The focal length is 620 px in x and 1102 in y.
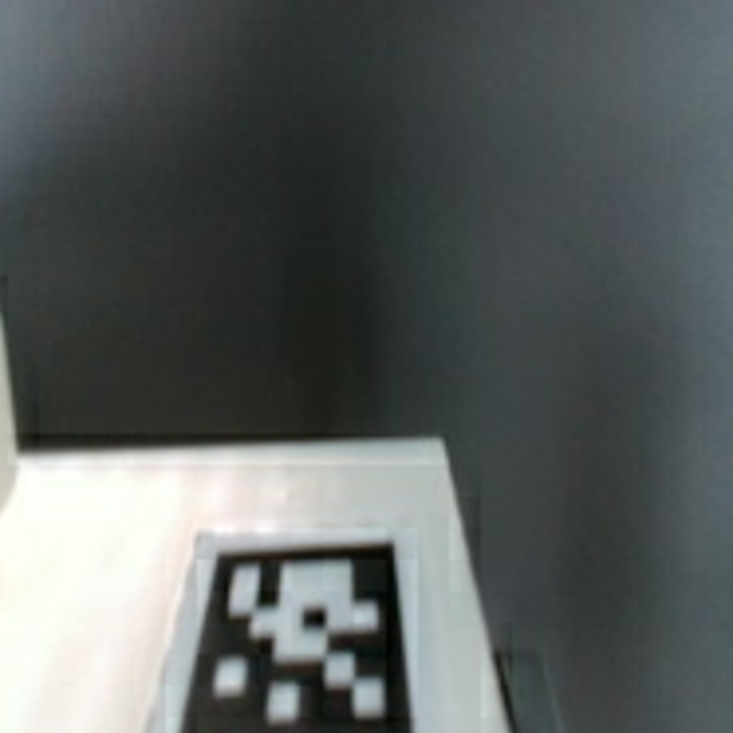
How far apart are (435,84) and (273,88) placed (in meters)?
0.024

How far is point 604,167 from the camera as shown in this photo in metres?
0.097

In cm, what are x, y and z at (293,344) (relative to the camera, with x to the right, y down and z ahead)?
(-1.2, -0.2, 10.1)

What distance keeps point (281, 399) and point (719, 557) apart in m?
0.078

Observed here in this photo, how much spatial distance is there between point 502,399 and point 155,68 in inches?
2.43

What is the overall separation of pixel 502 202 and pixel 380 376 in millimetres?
25

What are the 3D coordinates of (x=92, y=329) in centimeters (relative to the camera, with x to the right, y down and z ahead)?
(-4.4, -0.3, 9.9)

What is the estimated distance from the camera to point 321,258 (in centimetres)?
9.8

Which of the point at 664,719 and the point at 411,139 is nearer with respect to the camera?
the point at 411,139

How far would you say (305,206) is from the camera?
0.097 m

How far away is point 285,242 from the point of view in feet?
0.320

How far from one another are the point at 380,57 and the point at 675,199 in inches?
1.89

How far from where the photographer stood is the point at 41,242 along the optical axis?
9.7 cm

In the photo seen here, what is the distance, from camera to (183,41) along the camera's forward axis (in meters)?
0.091

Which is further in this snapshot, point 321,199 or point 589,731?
point 589,731

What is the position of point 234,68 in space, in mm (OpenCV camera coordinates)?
(-20, -25, 92)

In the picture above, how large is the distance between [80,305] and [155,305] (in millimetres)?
12

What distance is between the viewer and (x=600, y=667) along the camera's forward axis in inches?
4.49

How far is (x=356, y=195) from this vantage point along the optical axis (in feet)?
0.316

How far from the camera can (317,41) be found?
3.62 inches
